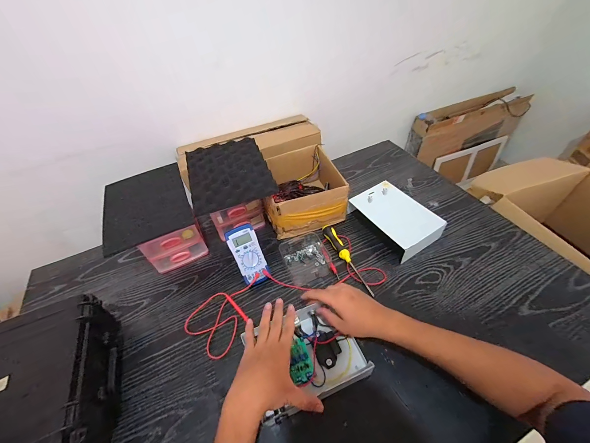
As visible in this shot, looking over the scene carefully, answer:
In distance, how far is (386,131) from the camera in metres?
2.254

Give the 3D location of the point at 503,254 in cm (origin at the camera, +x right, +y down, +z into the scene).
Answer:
(51.6, 8.2, 63.0)

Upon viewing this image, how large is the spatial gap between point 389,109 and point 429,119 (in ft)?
2.288

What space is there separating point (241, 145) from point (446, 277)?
0.615m

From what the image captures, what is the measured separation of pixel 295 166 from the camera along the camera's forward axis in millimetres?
780

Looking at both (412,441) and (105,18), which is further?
(105,18)

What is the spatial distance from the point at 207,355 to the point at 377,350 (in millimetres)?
343

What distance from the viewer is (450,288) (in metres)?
0.580

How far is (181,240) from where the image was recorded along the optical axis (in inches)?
24.76

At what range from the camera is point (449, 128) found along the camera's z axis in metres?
1.616

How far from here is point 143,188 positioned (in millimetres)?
604

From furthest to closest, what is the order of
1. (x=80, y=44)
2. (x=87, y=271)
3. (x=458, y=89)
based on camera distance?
(x=458, y=89) → (x=80, y=44) → (x=87, y=271)

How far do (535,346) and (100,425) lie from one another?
2.698 feet

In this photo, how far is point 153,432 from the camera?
17.43 inches

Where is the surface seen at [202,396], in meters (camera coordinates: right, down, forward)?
(-0.173, 0.327, 0.477)

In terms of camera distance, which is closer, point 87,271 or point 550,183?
point 87,271

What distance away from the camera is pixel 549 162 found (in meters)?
0.907

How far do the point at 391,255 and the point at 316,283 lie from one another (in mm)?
204

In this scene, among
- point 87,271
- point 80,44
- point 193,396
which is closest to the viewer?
point 193,396

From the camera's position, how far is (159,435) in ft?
1.445

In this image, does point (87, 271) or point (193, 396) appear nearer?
point (193, 396)

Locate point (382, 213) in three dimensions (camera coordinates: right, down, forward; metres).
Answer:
(0.227, -0.020, 0.665)

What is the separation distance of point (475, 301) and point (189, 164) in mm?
764
